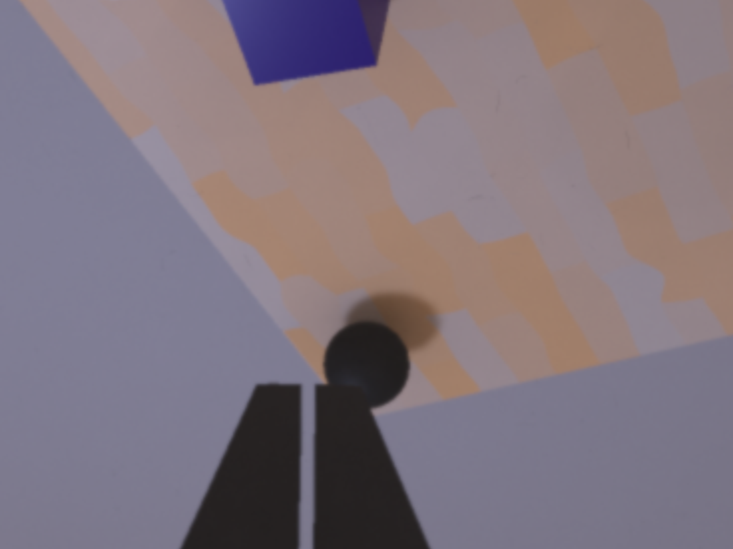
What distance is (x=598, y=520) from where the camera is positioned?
172.5 cm

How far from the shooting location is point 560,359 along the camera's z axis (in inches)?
19.00

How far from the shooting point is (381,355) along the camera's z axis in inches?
17.87

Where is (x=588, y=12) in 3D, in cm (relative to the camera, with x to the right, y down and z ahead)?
(7.8, -9.2, 35.6)

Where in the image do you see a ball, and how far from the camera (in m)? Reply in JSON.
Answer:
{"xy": [369, 361], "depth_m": 0.452}

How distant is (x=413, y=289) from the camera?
1.517 ft

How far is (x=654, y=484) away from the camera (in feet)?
5.377

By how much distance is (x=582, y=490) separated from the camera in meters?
1.674

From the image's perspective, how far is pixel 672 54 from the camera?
0.364m

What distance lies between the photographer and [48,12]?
381 mm

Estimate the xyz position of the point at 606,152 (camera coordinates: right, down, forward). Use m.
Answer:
(0.092, -0.048, 0.397)
